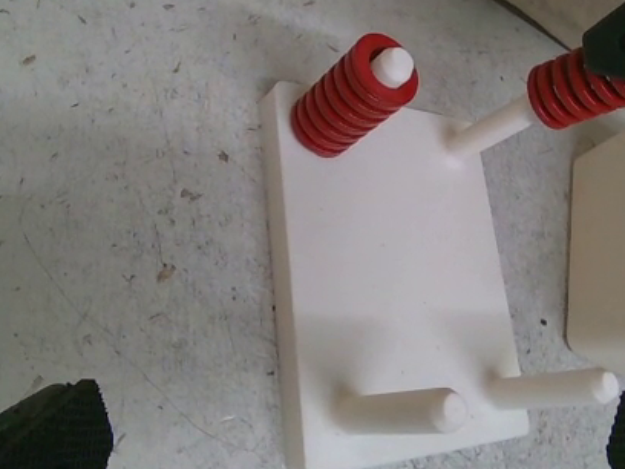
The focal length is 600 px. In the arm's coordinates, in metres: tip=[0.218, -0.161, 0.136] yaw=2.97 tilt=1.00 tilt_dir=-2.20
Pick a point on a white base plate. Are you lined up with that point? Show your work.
White base plate: pixel (388, 272)
Where the gripper would land, going straight down: (143, 446)
Offset right in the picture ~ 0.089 m
Offset up in the picture ~ 0.071 m
Picture right, in the arm's axes = (cos(yaw), sin(yaw)) = (cos(2.97), sin(2.97)) = (-0.985, 0.171)
Picture up, in the arm's axes = (-sin(yaw), cos(yaw)) = (-0.171, -0.985)
Move = offset right * picture right + offset up * picture up = 0.089 * (-0.985, 0.171) + 0.071 * (-0.171, -0.985) = (-0.100, -0.055) m
Goal = tip + move = (0.218, -0.161) + (-0.100, -0.055) = (0.118, -0.216) m
Distance to move = sqrt((-0.100)**2 + (-0.055)**2) = 0.114 m
Lined up (within 0.02 m)? 0.114 >= 0.02, so no
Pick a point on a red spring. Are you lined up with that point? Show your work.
Red spring: pixel (346, 103)
Where the gripper would land, going straight down: (143, 446)
Offset right in the picture ~ 0.042 m
Offset up in the picture ~ 0.118 m
Picture right, in the arm's axes = (cos(yaw), sin(yaw)) = (cos(2.97), sin(2.97)) = (-0.985, 0.171)
Picture up, in the arm's axes = (-sin(yaw), cos(yaw)) = (-0.171, -0.985)
Move = offset right * picture right + offset up * picture up = 0.042 * (-0.985, 0.171) + 0.118 * (-0.171, -0.985) = (-0.062, -0.109) m
Goal = tip + move = (0.218, -0.161) + (-0.062, -0.109) = (0.156, -0.270) m
Distance to move = sqrt((-0.062)**2 + (-0.109)**2) = 0.125 m
Lined up (within 0.02 m)? 0.125 >= 0.02, so no
